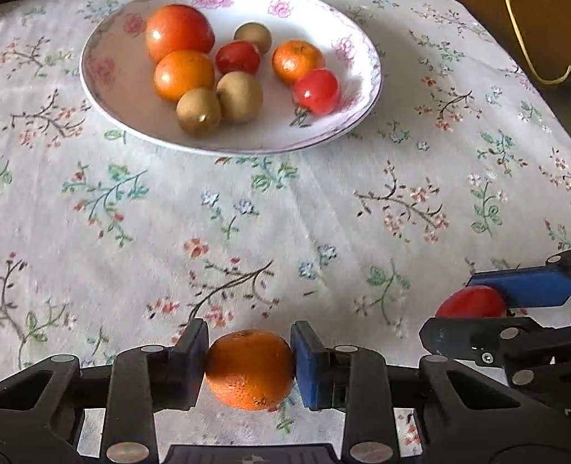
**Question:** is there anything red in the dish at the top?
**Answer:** yes, there is

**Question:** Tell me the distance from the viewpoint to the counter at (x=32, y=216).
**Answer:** 185 millimetres

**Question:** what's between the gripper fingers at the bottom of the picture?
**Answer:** a round orange fruit or tomato

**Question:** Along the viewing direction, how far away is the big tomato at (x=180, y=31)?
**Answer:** 218 millimetres

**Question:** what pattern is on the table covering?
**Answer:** flowers and leafy branches

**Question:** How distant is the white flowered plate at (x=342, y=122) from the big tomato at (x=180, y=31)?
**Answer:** 109 millimetres

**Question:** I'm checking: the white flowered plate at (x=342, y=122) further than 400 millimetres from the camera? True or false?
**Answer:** false

